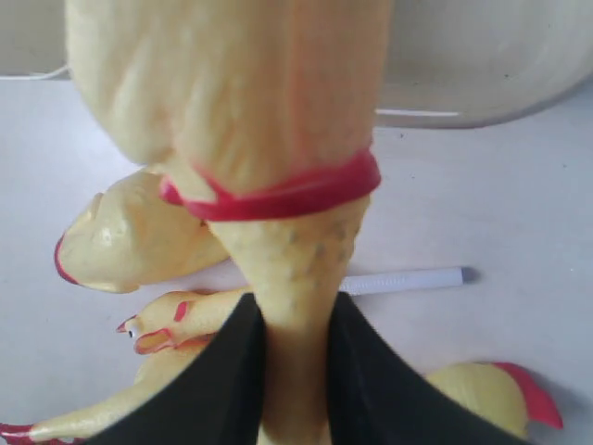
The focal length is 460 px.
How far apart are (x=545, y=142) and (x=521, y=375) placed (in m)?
0.137

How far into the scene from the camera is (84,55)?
0.236ft

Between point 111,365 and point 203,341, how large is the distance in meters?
0.147

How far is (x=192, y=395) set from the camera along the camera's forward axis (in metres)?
0.072

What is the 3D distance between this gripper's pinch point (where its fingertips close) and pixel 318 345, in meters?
0.023

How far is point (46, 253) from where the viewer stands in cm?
44.1

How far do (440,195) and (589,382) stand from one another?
0.134 meters

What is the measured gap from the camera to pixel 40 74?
20.9cm

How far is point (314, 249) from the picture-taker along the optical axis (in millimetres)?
87

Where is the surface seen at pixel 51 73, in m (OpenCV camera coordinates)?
(-0.108, -0.058, 0.205)

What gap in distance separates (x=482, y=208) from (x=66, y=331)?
39.2 centimetres

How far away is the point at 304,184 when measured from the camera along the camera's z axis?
0.082m

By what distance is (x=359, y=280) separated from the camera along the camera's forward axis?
0.306 meters

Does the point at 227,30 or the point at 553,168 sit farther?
the point at 553,168

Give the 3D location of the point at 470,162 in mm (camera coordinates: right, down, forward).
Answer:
(104, -24, 272)

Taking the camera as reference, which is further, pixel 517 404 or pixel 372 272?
pixel 372 272

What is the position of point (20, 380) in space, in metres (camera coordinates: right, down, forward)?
(-0.288, 0.186, 0.484)

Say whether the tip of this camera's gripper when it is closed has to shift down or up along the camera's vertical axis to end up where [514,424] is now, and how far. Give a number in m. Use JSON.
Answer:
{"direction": "down", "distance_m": 0.089}

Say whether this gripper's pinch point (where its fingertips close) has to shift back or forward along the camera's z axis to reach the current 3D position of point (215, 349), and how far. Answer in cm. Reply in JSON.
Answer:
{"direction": "back", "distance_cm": 3.2}

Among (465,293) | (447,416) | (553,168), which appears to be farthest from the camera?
(465,293)

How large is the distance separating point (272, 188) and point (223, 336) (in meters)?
0.033

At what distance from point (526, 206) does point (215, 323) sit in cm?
21.3

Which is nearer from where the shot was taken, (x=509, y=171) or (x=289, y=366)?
(x=289, y=366)

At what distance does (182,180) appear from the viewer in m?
0.081

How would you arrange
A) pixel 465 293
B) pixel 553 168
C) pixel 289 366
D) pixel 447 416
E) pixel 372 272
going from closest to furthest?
1. pixel 447 416
2. pixel 289 366
3. pixel 553 168
4. pixel 465 293
5. pixel 372 272

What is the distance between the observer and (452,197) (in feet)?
0.914

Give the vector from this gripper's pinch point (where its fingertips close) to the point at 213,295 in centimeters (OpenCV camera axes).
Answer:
(-5.8, 3.5, 20.9)
